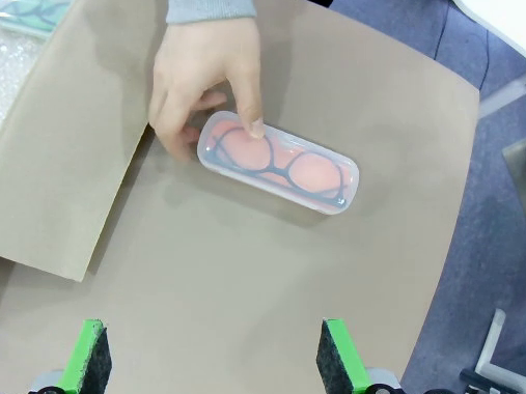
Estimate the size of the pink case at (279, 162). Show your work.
Actual size ≈ 16.5 cm
Endpoints: (201, 132), (356, 192)
Size in the image = √((356 − 201)² + (192 − 132)²) = 166 px
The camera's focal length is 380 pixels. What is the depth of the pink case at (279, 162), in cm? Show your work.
Depth = focal length × actual size / size in the image = 380 × 16.5 / 166 = 37.8 cm
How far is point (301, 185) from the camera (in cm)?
36.1
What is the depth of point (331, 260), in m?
0.380
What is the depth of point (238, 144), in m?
0.359
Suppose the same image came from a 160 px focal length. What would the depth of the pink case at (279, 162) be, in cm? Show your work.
Depth = focal length × actual size / size in the image = 160 × 16.5 / 166 = 15.9 cm
